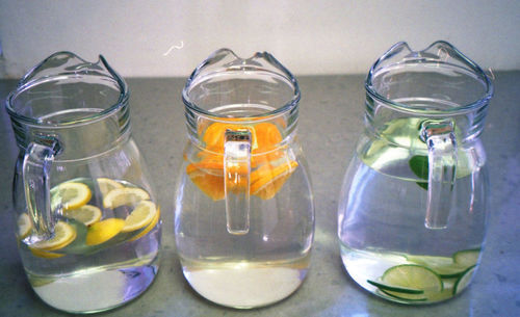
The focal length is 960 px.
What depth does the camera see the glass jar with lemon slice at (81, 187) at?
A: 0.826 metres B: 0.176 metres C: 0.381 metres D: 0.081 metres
A: 0.826 metres
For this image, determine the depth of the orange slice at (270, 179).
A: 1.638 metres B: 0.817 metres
B: 0.817 metres
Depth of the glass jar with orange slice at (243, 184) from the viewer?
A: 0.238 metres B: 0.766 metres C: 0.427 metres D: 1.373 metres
B: 0.766 metres
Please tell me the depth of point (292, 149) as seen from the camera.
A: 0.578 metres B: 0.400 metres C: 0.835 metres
C: 0.835 metres
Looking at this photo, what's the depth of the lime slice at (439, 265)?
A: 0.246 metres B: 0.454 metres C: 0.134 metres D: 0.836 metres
D: 0.836 metres
